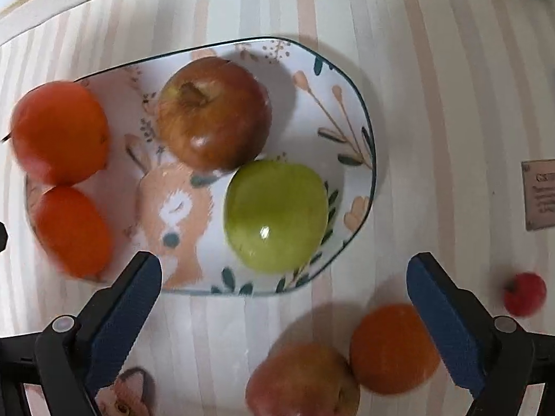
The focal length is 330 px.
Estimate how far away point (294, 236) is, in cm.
15.3
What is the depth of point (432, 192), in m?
0.194
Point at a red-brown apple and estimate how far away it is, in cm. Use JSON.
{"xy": [213, 112], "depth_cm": 15.8}
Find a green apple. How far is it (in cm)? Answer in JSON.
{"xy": [277, 216], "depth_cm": 15.1}
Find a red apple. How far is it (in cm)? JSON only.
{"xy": [303, 391], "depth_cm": 13.7}
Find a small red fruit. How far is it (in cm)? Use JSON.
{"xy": [525, 294], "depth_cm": 15.2}
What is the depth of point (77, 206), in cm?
18.2
